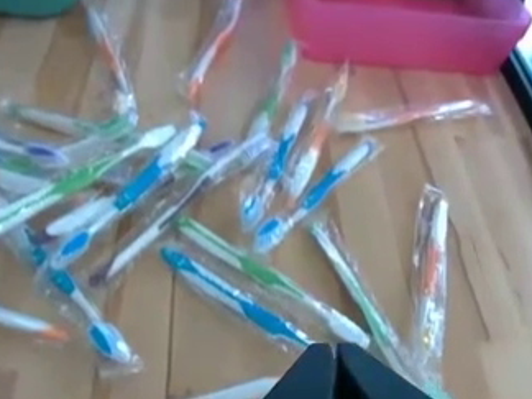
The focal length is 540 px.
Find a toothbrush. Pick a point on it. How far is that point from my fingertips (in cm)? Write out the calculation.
Where the fingertips would meet: pixel (346, 370), depth ≈ 10.9 cm
Toothbrush: pixel (273, 281), depth ≈ 37.8 cm
Forward = object depth - fingertip depth = 37.8 - 10.9 = 26.9 cm
Right of the fingertips ≈ -2.6 cm
Down from the fingertips ≈ -1.7 cm
Straight-line distance = √(forward² + right² + down²) = √(26.9² + (-2.6)² + (-1.7)²) = 27.1 cm
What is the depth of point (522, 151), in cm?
53.6
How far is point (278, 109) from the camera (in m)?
0.502
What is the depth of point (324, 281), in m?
0.394
